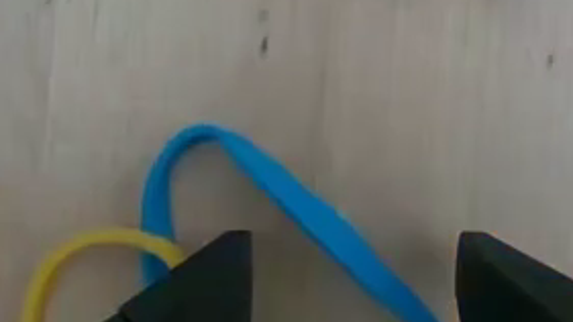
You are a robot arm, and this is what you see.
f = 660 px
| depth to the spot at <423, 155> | 4.4 in |
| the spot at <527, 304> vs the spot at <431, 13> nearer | the spot at <527, 304> |
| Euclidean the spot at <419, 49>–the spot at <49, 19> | 2.5 in |
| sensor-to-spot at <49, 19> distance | 4.4 in |
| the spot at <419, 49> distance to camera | 4.4 in |
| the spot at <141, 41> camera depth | 4.4 in |
